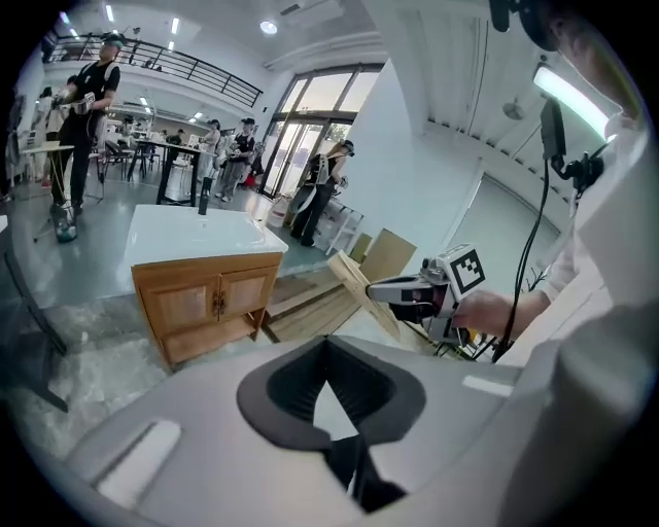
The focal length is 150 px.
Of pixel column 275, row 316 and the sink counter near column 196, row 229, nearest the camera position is the sink counter near column 196, row 229.
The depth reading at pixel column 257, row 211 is 269 centimetres.
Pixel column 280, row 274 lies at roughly 145 centimetres from the camera.
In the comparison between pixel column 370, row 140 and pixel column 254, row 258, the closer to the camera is pixel column 254, row 258.
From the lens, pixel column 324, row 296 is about 163 centimetres away.
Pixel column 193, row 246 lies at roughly 41 centimetres from the camera.
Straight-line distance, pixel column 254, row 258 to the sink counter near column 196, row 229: 28 centimetres.
